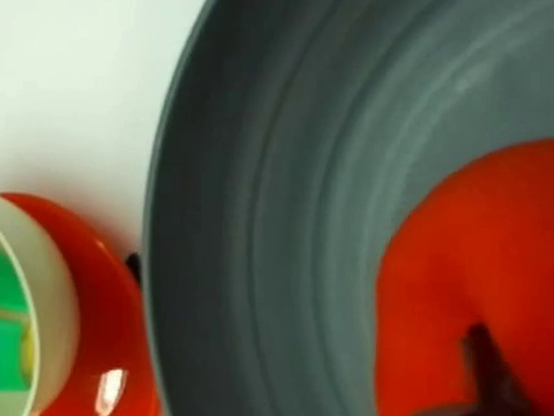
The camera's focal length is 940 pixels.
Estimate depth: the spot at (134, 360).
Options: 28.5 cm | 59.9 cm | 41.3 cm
28.5 cm
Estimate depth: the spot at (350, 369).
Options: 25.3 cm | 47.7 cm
25.3 cm
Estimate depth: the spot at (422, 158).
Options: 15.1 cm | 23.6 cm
23.6 cm
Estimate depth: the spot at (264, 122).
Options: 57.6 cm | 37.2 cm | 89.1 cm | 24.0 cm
24.0 cm
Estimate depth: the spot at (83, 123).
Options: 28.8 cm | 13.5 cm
28.8 cm
